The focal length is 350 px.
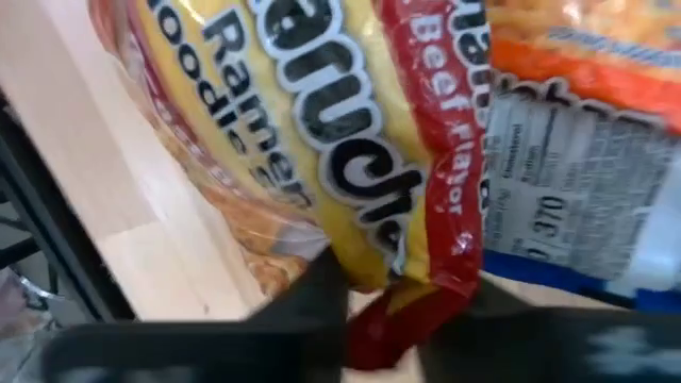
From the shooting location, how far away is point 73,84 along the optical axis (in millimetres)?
137

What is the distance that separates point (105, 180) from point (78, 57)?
0.050 m

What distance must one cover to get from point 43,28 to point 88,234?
0.294 ft

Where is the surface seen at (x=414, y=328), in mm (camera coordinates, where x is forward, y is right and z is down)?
(73, 16, 29)

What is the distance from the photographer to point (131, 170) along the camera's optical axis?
0.144 metres

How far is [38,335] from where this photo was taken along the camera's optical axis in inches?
57.48

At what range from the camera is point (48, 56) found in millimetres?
136

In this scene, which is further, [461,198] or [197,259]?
[197,259]

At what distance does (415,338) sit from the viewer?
0.242 feet

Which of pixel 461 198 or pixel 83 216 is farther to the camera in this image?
pixel 83 216

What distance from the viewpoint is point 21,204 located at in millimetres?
164

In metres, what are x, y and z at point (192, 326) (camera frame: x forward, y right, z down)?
(0.036, -0.016, 0.014)

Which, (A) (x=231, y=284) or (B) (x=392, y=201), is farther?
(A) (x=231, y=284)

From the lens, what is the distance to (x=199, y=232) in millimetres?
146

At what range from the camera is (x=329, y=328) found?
0.057 metres

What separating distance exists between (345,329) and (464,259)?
3.2 cm

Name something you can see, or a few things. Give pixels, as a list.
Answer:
- red-brown beef packet [351, 160]
